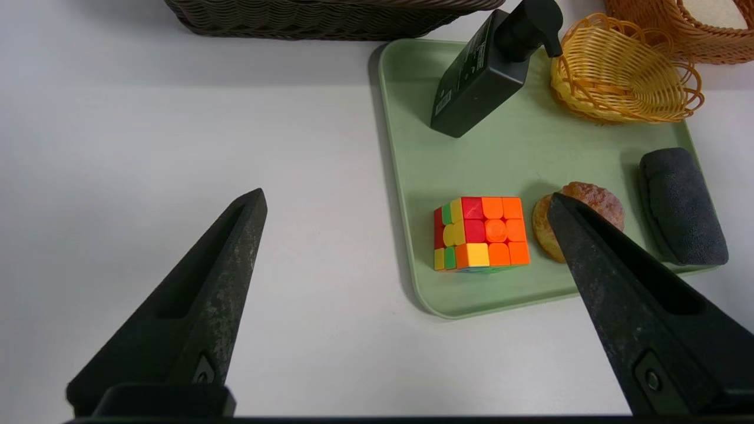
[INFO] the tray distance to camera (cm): 39.5
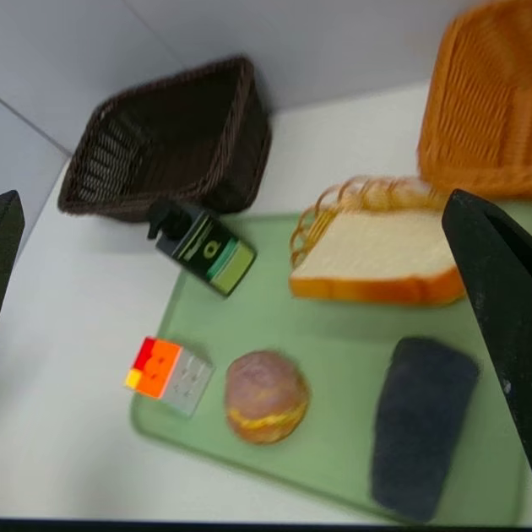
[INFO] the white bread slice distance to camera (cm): 41.3
